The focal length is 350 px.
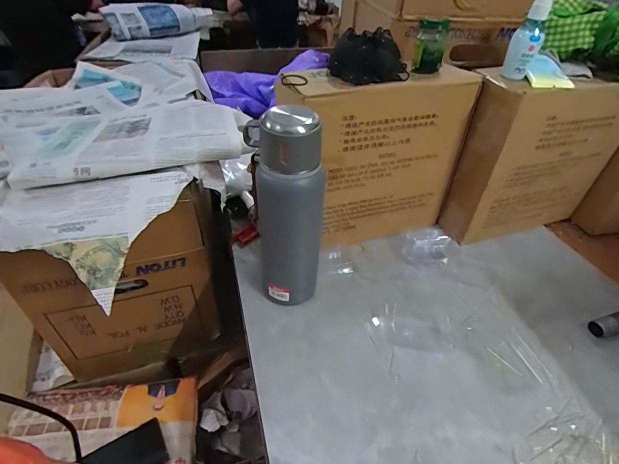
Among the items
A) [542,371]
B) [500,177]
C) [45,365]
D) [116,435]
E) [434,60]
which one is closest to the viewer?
[542,371]

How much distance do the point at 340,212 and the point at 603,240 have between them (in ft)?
1.839

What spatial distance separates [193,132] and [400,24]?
16.99 inches

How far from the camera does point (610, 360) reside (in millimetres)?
463

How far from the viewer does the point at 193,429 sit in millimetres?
625

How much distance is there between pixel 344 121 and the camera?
1.546ft

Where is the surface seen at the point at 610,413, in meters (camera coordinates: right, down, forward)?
(0.358, 0.215, 0.410)

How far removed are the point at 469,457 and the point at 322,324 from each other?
8.92 inches

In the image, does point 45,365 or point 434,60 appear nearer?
point 434,60

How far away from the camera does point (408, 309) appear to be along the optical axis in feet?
1.695

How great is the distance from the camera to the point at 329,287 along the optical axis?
1.794 feet

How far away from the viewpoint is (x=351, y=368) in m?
0.445

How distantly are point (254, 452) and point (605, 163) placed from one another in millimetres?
857

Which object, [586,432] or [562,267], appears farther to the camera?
[562,267]

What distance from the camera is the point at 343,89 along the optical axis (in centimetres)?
45.1

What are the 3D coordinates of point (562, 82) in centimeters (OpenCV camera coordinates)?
(35.4, -20.9, 48.2)

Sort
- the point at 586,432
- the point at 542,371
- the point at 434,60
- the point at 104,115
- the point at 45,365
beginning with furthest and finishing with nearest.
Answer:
the point at 45,365
the point at 104,115
the point at 434,60
the point at 542,371
the point at 586,432

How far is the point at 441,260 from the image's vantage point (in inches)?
23.37

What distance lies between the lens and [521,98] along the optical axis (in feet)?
1.549

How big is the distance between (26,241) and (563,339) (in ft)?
2.368

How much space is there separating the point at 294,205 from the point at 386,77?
0.766 feet

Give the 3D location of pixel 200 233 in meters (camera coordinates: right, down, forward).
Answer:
(-0.190, 0.002, 0.605)

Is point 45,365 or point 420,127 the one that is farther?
point 45,365
